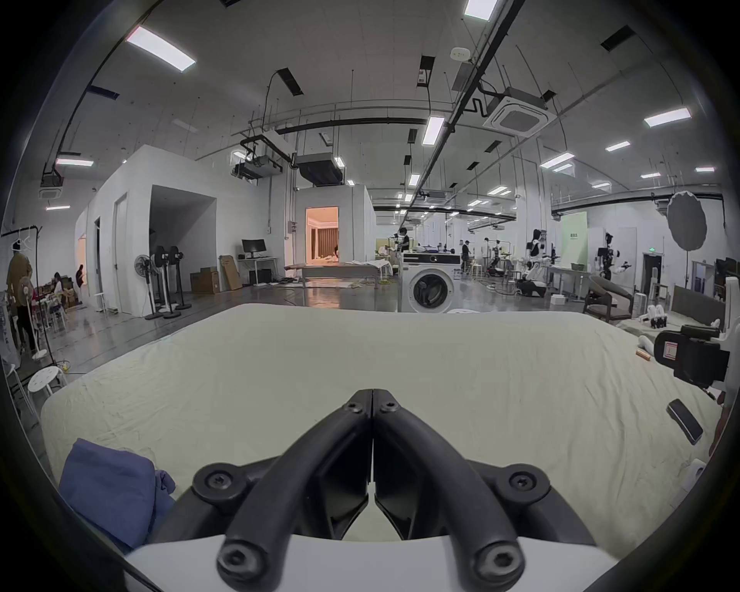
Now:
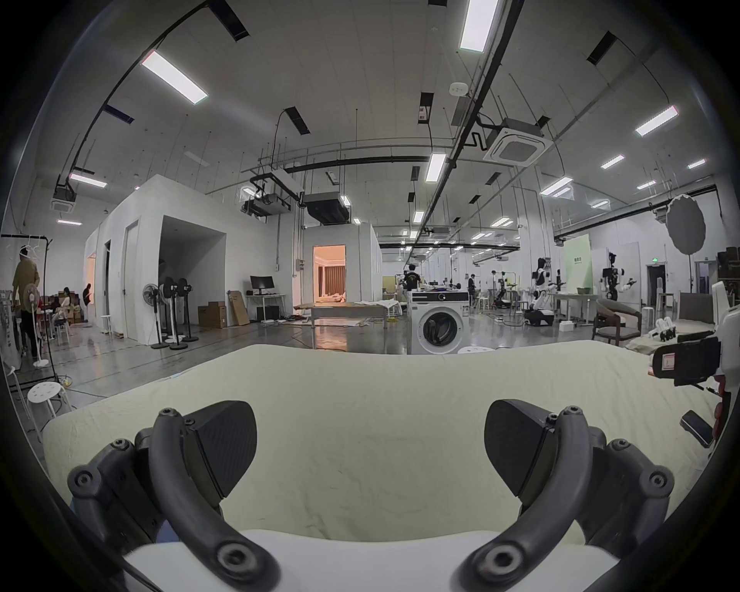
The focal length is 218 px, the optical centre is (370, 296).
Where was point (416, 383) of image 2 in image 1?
[402, 338]
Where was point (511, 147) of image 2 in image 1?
[513, 116]
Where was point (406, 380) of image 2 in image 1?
[392, 335]
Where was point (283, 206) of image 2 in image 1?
[275, 168]
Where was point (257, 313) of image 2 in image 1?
[249, 276]
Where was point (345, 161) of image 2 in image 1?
[339, 122]
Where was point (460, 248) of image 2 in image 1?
[456, 213]
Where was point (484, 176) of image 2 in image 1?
[484, 143]
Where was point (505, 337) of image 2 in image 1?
[496, 305]
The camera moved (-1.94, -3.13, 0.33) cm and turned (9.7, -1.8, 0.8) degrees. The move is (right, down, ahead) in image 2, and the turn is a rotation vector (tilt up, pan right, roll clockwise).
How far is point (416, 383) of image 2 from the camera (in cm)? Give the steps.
In image 1: (402, 338)
Lens distortion: small
Corrected for the turn = (402, 338) rotated by (-9.7, 1.8, -0.8) degrees = (412, 378)
Parallax in y = 378 − 383 = -5 px, too small to triangulate
Depth by eye ≈ 66.1 cm
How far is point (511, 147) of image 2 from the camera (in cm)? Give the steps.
In image 1: (513, 116)
Lens distortion: too large to triangulate
Depth by eye ≈ 264.6 cm
